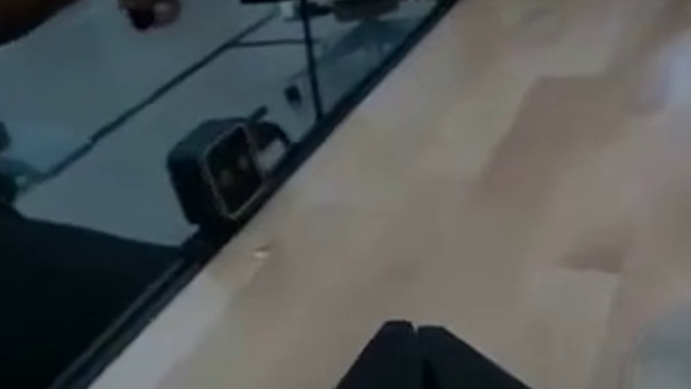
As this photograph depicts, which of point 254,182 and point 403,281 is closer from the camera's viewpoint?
point 403,281

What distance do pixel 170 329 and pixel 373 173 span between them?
0.155 m

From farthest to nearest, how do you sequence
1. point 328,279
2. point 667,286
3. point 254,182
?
point 254,182 > point 328,279 > point 667,286

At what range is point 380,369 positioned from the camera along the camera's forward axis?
0.291 feet

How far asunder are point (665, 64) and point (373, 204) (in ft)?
0.727

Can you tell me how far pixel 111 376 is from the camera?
32.4 centimetres

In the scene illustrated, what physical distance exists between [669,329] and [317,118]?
1.024 feet

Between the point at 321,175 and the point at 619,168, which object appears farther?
the point at 321,175

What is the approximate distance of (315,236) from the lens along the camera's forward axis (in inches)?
15.36

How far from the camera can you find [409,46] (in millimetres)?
618

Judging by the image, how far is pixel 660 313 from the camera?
286 millimetres

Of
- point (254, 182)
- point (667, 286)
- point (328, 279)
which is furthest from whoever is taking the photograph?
point (254, 182)

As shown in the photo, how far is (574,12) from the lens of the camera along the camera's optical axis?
59.8cm

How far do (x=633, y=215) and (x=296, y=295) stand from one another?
16.2cm

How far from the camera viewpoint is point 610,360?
27.1 centimetres

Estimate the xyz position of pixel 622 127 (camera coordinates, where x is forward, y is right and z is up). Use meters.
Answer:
(0.420, 0.156, 0.037)

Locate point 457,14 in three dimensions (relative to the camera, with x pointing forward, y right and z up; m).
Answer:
(0.658, 0.098, 0.158)

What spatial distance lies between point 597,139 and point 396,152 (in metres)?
0.117

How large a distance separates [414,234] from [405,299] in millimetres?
52

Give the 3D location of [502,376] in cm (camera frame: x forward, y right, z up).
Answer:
(8.7, 1.9, -2.2)

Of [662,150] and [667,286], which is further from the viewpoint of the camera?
[662,150]

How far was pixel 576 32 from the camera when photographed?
21.96 inches

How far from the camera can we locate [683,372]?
0.247 meters
